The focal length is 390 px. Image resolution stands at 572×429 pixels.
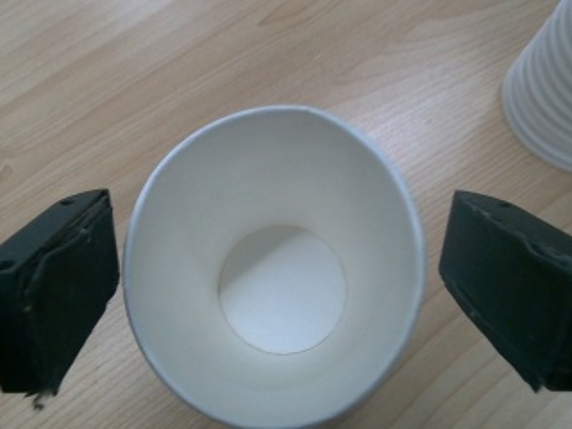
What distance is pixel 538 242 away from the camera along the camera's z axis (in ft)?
0.24

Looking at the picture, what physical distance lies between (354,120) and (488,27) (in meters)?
0.09

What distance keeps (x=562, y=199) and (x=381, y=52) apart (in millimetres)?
106

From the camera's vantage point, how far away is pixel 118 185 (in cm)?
18.4

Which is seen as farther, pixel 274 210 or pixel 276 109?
pixel 274 210

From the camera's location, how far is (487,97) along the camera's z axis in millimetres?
190

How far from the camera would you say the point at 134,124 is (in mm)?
194

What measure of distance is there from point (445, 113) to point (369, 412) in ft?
0.45

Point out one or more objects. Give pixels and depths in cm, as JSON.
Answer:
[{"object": "cup", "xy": [276, 263], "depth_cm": 16.9}]

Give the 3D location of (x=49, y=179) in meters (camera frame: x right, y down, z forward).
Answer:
(-0.120, -0.018, 0.187)

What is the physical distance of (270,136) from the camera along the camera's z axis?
0.369ft

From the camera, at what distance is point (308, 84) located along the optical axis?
0.20m

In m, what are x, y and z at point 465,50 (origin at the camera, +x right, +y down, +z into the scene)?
(0.088, -0.081, 0.198)

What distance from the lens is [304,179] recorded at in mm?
132

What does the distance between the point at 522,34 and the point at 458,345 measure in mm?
154

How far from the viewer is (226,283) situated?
167 mm

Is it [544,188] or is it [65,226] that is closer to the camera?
[65,226]

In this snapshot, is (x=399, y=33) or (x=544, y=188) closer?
(x=544, y=188)
